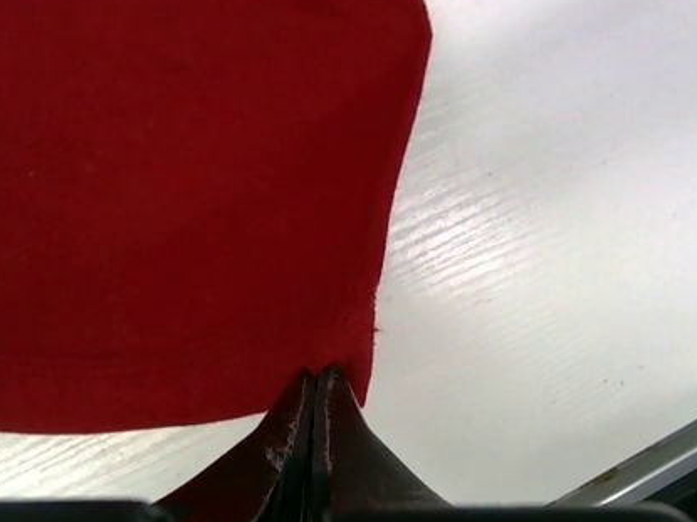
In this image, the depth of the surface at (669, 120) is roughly 260 mm.
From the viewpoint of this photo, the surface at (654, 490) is 284 mm away.
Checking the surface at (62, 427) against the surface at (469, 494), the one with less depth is the surface at (62, 427).
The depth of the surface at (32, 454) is 225 mm.
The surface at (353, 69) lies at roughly 227 mm from the camera.
